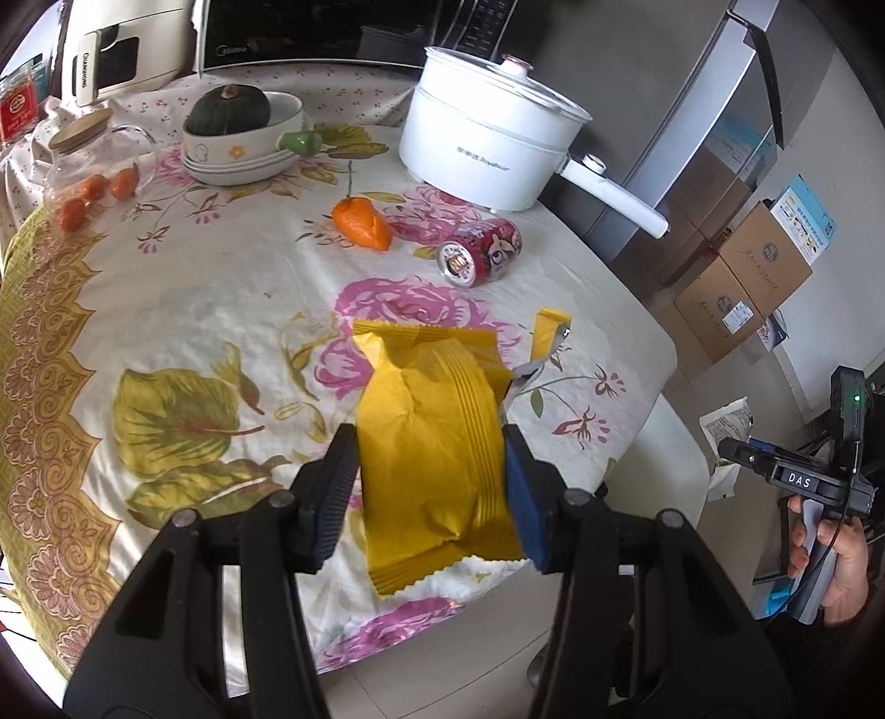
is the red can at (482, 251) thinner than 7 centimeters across Yes
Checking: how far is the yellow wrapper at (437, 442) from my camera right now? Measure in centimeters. 10.3 centimeters
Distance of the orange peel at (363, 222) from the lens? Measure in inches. 11.7 inches
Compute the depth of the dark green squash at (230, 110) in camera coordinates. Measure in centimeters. 24.8 centimeters
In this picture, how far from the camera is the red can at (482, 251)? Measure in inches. 11.3 inches
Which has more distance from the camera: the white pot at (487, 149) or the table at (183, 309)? The white pot
